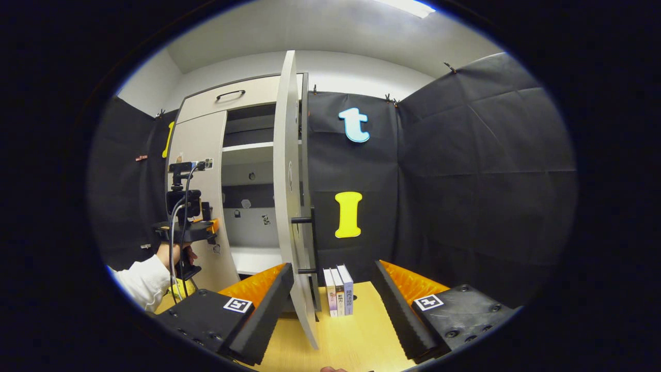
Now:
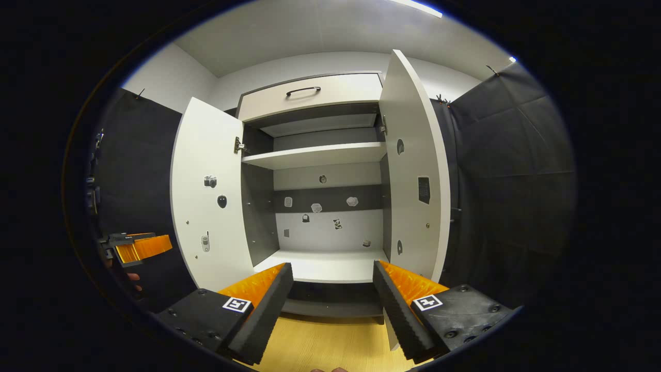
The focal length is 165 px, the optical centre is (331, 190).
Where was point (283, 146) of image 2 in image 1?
hidden
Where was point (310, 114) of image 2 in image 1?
[235, 115]
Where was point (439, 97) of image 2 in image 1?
[387, 96]
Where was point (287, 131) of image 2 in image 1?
hidden
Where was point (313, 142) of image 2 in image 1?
[244, 140]
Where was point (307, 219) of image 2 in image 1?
[238, 214]
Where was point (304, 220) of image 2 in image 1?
[236, 216]
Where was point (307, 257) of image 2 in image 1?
[239, 251]
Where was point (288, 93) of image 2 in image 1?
[218, 96]
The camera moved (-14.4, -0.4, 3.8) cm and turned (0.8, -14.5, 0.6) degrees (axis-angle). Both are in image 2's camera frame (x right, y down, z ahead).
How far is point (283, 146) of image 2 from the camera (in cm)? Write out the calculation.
Same point in image 1: hidden, so can't triangulate
Depth ≈ 71.2 cm
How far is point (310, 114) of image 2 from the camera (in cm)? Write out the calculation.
Same point in image 1: (235, 115)
Lens distortion: too large to triangulate
Depth ≈ 48.1 cm
